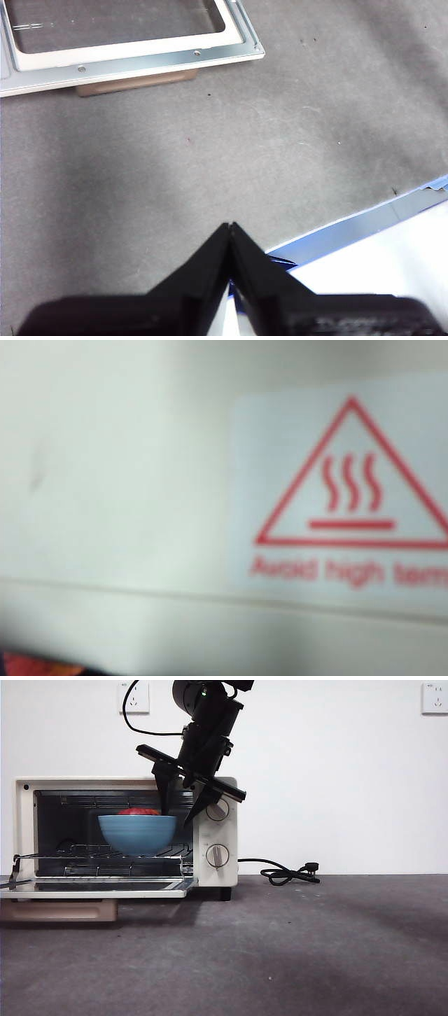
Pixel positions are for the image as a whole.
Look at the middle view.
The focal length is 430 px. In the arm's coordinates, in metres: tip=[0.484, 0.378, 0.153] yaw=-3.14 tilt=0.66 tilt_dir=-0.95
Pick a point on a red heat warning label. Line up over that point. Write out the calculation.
Red heat warning label: pixel (381, 484)
Going straight down, the gripper lands at: (242, 613)
Offset right in the picture ≈ 0.048 m
Offset up in the picture ≈ 0.020 m
Picture right, in the arm's axes = (cos(yaw), sin(yaw)) = (cos(-3.14), sin(-3.14)) = (-1.000, -0.002)
Picture up, in the arm's axes = (-sin(yaw), cos(yaw)) = (0.002, -1.000)
Move = offset right × picture right + offset up × picture up = 0.048 × (-1.000, -0.002) + 0.020 × (0.002, -1.000) = (-0.048, -0.020) m
Goal = tip + move = (0.484, 0.378) + (-0.048, -0.020) = (0.436, 0.358) m
Distance to move = √((-0.048)² + (-0.020)²) = 0.052 m
Already lined up (within 0.02 m)? 0.052 ≥ 0.02, so no
